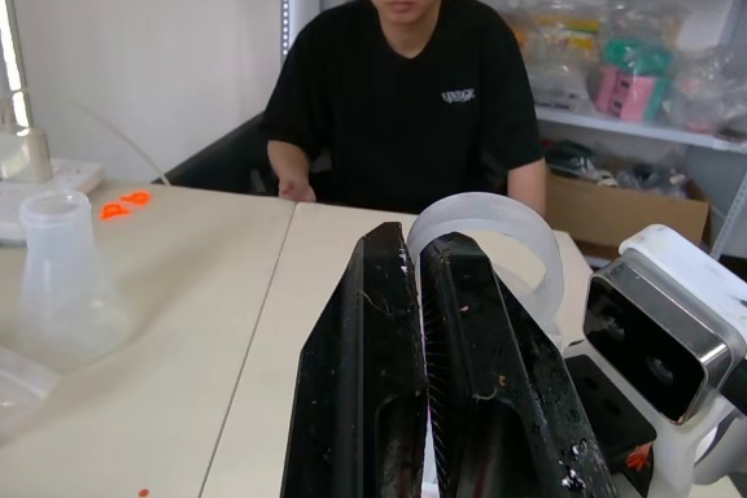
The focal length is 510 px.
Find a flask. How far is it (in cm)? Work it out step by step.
Location: (62, 274)
Endpoints: (34, 195), (86, 362)
Apparent size = √((86 - 34)² + (362 - 195)²) = 175 px
Physical size ≈ 14.2 cm
Depth = focal length × physical size / apparent size = 510 × 14.2 / 175 = 41.4 cm
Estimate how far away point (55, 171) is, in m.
0.652
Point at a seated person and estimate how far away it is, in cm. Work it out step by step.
Location: (401, 94)
Endpoints: (291, 47), (518, 50)
Apparent size = √((518 - 291)² + (50 - 47)²) = 227 px
Physical size ≈ 43.4 cm
Depth = focal length × physical size / apparent size = 510 × 43.4 / 227 = 97.5 cm
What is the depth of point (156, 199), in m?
0.681
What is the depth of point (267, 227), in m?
0.653
